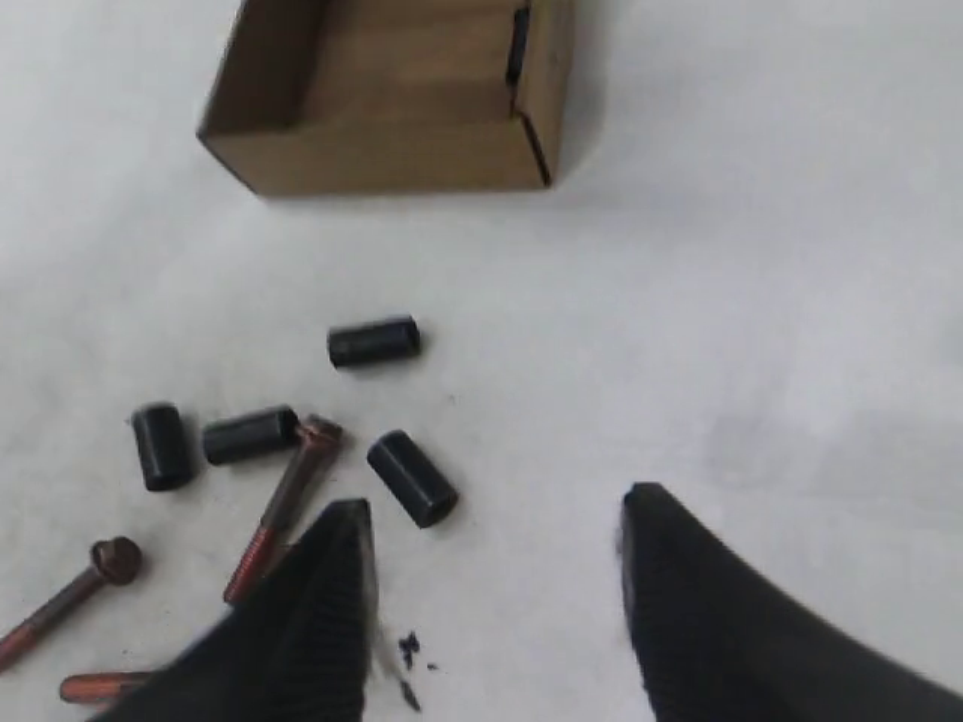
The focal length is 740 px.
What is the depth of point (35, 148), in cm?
42.4
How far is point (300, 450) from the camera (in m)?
0.28
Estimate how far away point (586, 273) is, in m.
0.29
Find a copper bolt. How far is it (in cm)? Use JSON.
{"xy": [115, 560], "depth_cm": 27.9}
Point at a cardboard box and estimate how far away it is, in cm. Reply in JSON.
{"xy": [342, 97], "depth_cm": 37.2}
